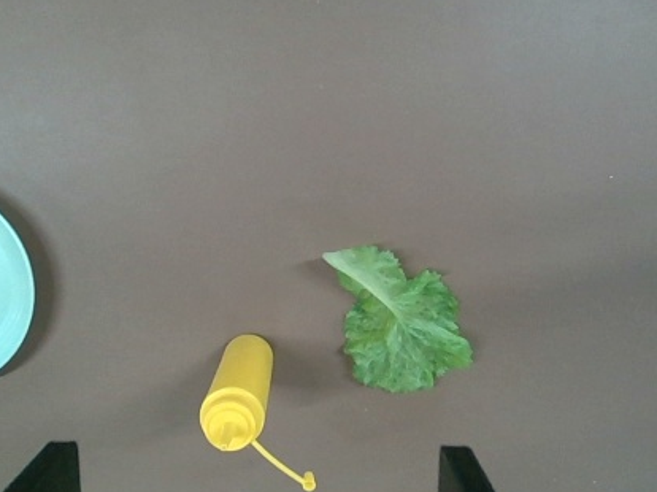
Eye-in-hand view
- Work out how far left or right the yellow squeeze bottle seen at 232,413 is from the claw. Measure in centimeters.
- Left: 3.9 centimeters.
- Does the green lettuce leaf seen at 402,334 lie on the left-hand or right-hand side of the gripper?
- Right.
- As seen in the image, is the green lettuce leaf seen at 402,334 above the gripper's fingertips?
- Yes.
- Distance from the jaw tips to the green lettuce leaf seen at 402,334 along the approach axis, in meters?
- Approximately 0.393 meters.
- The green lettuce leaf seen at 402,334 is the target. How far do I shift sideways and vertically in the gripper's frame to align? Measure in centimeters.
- Right: 10.3 centimeters and down: 7.5 centimeters.
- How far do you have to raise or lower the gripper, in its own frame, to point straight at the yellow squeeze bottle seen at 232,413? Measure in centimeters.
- Down: 9.7 centimeters.
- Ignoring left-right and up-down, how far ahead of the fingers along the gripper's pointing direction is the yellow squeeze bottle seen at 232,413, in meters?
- Approximately 0.266 meters.
